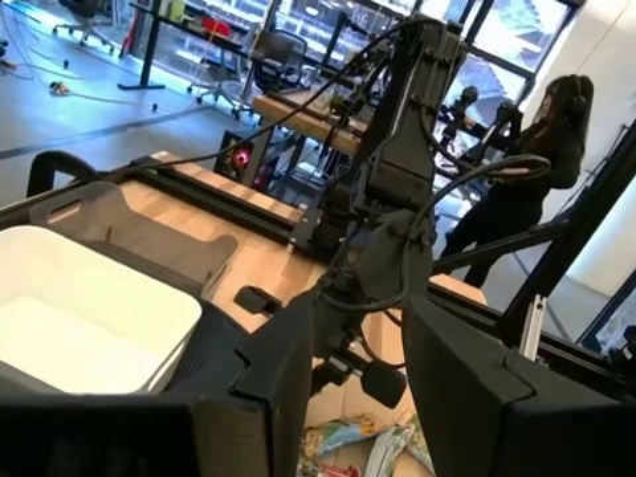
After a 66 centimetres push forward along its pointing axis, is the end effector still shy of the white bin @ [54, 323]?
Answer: No.
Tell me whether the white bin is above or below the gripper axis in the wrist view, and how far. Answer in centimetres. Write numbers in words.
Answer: Down sixteen centimetres.
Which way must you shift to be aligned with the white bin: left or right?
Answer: Left.
